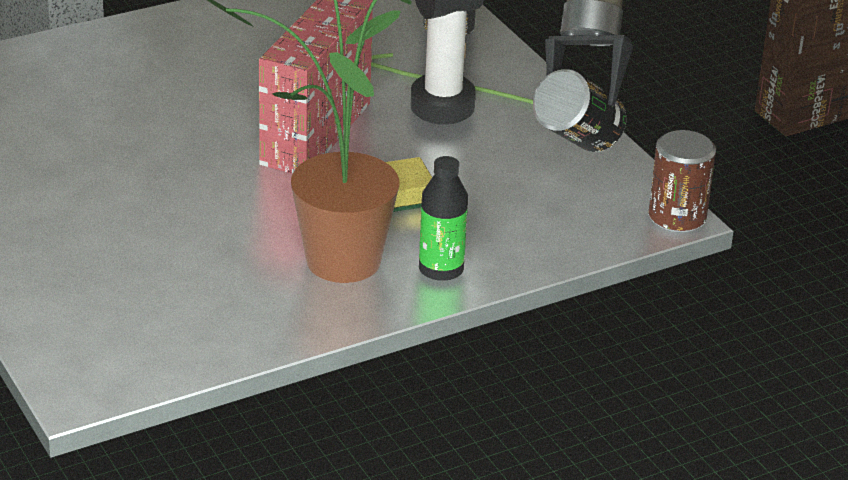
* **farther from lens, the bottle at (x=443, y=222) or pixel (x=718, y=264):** pixel (x=718, y=264)
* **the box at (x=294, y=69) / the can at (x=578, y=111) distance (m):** 0.40
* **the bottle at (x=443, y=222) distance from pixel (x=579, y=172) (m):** 0.32
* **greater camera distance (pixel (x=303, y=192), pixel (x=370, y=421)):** pixel (x=370, y=421)
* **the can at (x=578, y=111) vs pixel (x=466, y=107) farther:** pixel (x=466, y=107)
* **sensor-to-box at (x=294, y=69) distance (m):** 2.77
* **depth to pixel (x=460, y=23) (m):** 2.90
